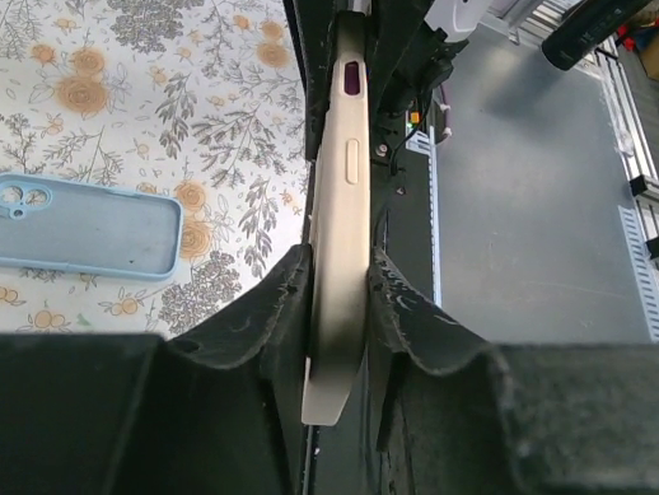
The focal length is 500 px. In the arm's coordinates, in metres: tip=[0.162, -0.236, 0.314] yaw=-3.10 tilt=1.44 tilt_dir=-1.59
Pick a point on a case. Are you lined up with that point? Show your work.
Case: at (346, 178)
Where the gripper would land if lowered vertically: (336, 258)
Error right in the image ~ -0.005 m, ignoring height (the point only appears right of the landing spot because of the viewpoint)
Error up in the image ~ 0.016 m
Image right, in the arm's axes = (cos(yaw), sin(yaw)) = (cos(-3.10), sin(-3.10)) = (-0.999, -0.042)
Image up, in the arm's axes = (-sin(yaw), cos(yaw)) = (0.042, -0.999)
Move = error right * image right + error up * image up = -0.005 * (-0.999, -0.042) + 0.016 * (0.042, -0.999) = (0.006, -0.016) m
Target = tip + move = (0.162, -0.236) + (0.006, -0.016) = (0.168, -0.252) m
Distance to move = sqrt(0.006**2 + (-0.016)**2) = 0.017 m
Lined up (within 0.02 m)? 0.017 < 0.02, so yes
